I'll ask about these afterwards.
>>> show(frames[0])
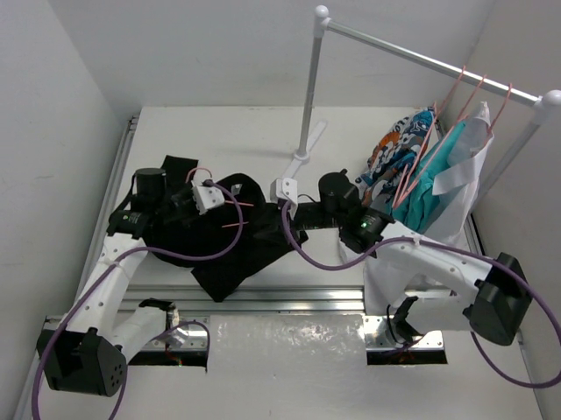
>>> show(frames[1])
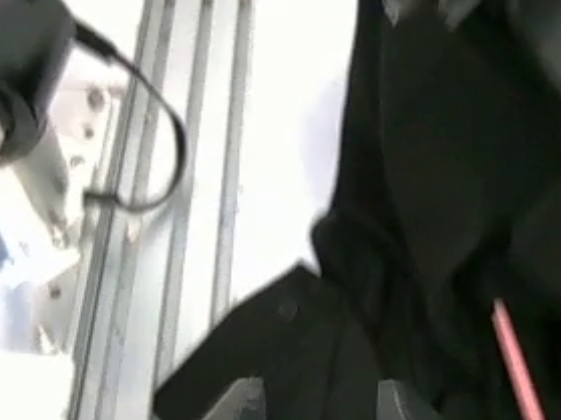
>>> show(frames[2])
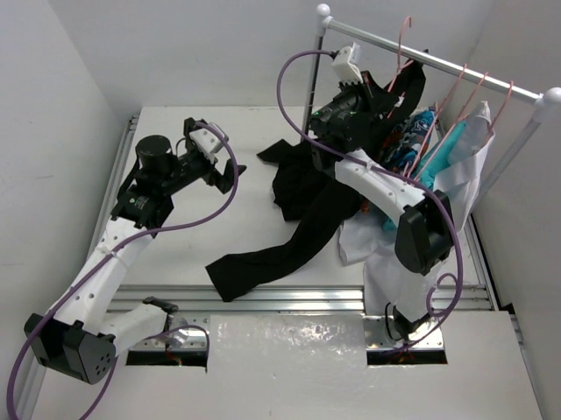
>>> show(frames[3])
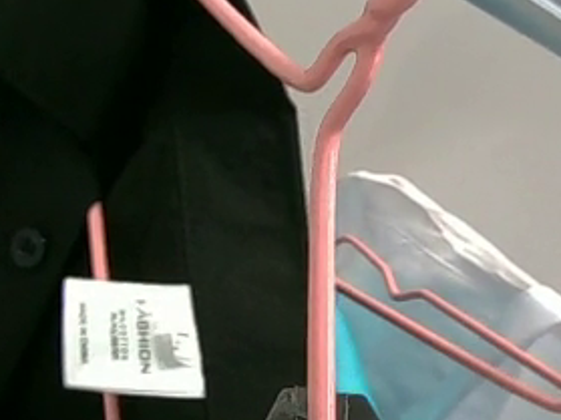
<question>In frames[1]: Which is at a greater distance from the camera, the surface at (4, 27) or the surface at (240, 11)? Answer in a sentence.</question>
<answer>Comparing the surface at (4, 27) with the surface at (240, 11), the object at greater depth is the surface at (240, 11).</answer>
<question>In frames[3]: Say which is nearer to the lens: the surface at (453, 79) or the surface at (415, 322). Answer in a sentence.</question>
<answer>Of the two, the surface at (453, 79) and the surface at (415, 322), the one nearest the camera is the surface at (415, 322).</answer>
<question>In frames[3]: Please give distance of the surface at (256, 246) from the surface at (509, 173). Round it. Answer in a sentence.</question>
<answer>Measured in 3D, the distance from the surface at (256, 246) to the surface at (509, 173) is 34 cm.</answer>
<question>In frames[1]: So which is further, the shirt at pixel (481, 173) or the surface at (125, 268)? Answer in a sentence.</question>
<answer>Of the pair the shirt at pixel (481, 173) and the surface at (125, 268), the one farther out is the surface at (125, 268).</answer>
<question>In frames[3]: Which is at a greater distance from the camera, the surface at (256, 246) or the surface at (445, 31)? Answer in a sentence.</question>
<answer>As for the surface at (256, 246) and the surface at (445, 31), the farther away is the surface at (445, 31).</answer>
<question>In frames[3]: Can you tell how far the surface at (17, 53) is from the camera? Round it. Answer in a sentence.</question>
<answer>From the lens, the surface at (17, 53) is about 25 cm away.</answer>
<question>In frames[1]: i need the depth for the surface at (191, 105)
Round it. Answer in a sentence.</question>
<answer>The picture puts the surface at (191, 105) at a depth of 56 cm.</answer>
